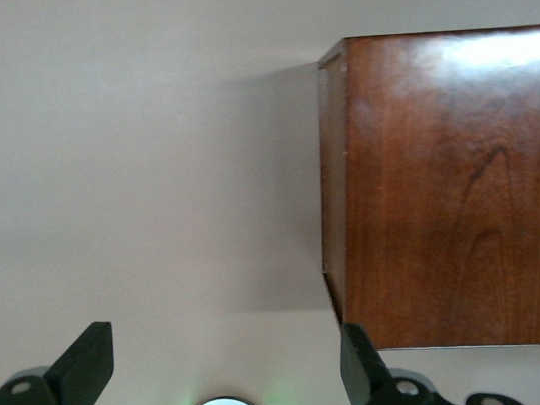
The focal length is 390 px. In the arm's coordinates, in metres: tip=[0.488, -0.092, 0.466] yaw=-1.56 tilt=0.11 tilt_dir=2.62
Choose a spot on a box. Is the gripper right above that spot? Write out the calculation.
Box: pixel (449, 193)
Spot straight below the gripper: (260, 181)
Error right in the image ≈ 0.205 m
Error up in the image ≈ 0.016 m (measured parallel to the ground, though from here the point appears below the landing spot)
Image right, in the arm's axes = (cos(yaw), sin(yaw)) = (cos(-1.56), sin(-1.56)) = (0.011, -1.000)
Image up, in the arm's axes = (-sin(yaw), cos(yaw)) = (1.000, 0.011)
Move = error right × image right + error up × image up = 0.205 × (0.011, -1.000) + 0.016 × (1.000, 0.011) = (0.018, -0.205) m
Target = tip + move = (0.488, -0.092) + (0.018, -0.205) = (0.506, -0.297) m
Distance to move = √(0.018² + (-0.205)²) = 0.206 m
Lined up (within 0.02 m)? 0.206 ≥ 0.02, so no
